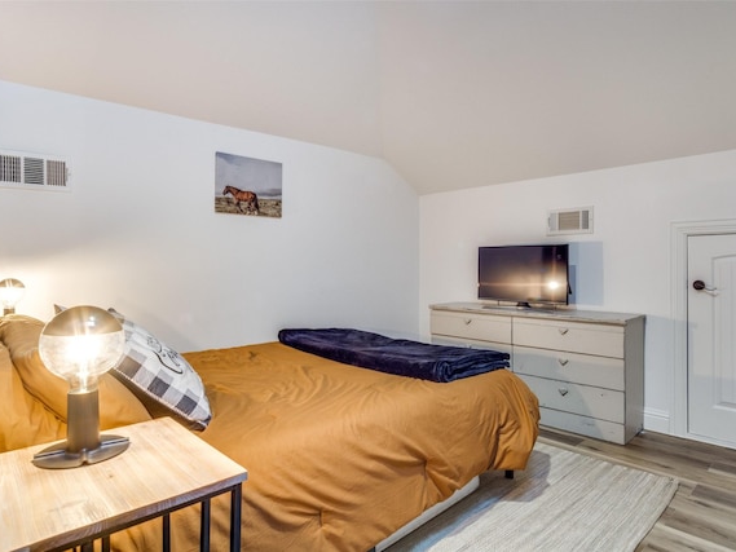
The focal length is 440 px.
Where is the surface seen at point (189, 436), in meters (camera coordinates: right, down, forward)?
(-0.48, 0.43, 1.21)

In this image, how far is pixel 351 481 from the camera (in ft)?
5.13

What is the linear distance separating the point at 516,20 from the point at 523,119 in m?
0.82

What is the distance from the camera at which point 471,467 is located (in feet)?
6.50

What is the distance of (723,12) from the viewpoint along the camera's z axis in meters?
2.14

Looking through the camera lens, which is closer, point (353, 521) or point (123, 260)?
point (353, 521)

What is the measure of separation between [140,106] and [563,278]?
3.27 meters

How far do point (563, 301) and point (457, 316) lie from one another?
863mm

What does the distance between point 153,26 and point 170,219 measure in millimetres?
1162

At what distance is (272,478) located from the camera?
4.46 feet

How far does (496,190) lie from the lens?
4.09m

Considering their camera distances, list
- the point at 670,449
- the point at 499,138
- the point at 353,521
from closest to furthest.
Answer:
1. the point at 353,521
2. the point at 670,449
3. the point at 499,138

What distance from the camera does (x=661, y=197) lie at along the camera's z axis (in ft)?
10.3

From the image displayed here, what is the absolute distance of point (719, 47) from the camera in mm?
2300

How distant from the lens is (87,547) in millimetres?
910

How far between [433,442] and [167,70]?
267 centimetres

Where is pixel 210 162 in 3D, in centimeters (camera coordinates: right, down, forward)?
(-114, -83, 324)

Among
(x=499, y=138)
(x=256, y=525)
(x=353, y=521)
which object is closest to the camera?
(x=256, y=525)

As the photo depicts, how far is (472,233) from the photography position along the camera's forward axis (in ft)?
14.0

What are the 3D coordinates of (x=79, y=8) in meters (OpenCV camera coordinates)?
(-1.51, -1.40, 2.35)

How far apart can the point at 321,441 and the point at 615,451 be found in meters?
2.27

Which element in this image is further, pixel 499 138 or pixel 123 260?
pixel 499 138

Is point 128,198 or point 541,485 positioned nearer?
point 541,485
